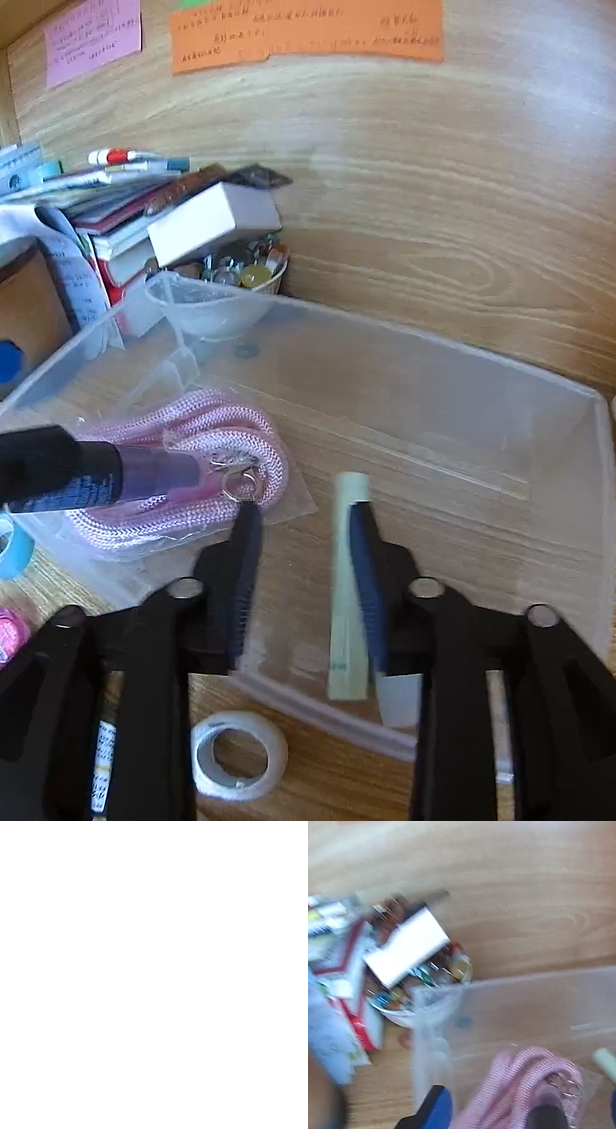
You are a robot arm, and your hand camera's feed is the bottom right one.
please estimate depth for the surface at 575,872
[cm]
30 centimeters, roughly.
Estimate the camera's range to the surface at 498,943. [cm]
Its depth is about 34 centimeters.
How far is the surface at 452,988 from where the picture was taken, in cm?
The surface at 452,988 sits about 23 centimeters away.
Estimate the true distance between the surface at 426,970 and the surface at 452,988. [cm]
5 centimeters
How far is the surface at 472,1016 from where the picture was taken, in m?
The camera is 0.25 meters from the surface at 472,1016.
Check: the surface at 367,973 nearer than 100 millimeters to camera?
No.
